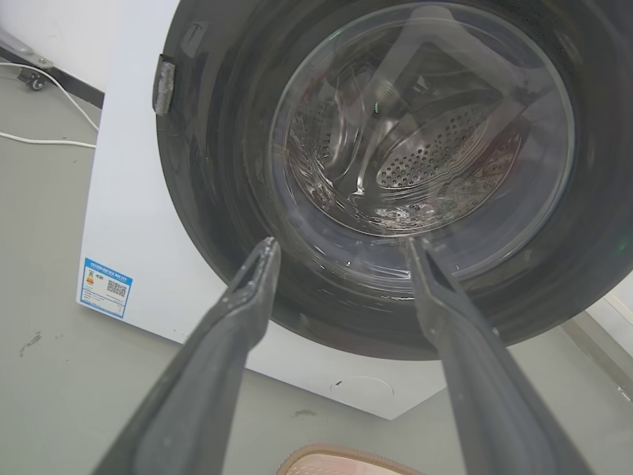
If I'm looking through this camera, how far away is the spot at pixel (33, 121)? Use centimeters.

86.9 cm.

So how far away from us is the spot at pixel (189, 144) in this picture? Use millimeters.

336 mm.

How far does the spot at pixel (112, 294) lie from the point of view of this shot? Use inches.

21.2 in.

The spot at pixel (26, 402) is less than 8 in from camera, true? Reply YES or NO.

NO.

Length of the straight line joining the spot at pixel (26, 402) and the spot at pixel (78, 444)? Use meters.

0.096 m.

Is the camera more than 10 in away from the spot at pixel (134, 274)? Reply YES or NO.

YES.

